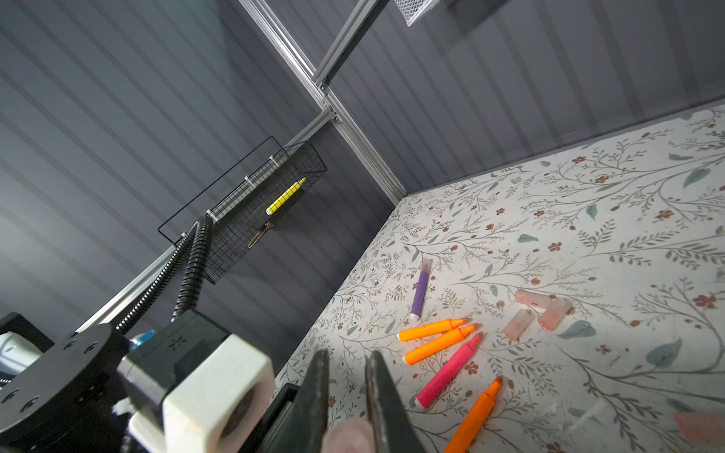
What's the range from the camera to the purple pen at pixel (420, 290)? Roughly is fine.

The depth is 48 centimetres.

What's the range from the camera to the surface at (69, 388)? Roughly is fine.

The depth is 12 centimetres.

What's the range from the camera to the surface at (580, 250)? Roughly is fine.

The depth is 33 centimetres.

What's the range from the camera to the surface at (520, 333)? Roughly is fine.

The depth is 31 centimetres.

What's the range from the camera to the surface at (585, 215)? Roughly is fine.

The depth is 36 centimetres.

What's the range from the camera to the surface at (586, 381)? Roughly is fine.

The depth is 24 centimetres.

